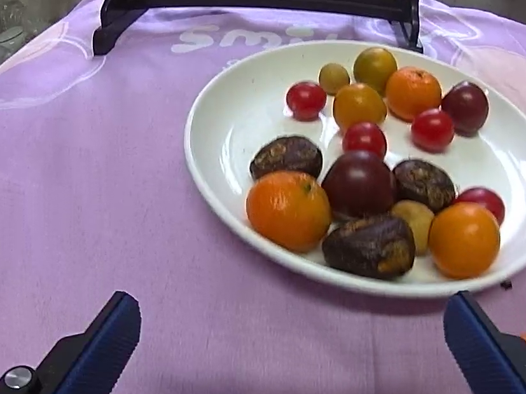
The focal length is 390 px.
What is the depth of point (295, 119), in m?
0.289
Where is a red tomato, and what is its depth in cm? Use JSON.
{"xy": [432, 131], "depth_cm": 26.1}
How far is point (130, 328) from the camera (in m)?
0.103
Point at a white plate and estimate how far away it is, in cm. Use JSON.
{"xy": [238, 114], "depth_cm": 28.1}
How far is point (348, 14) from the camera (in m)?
0.405
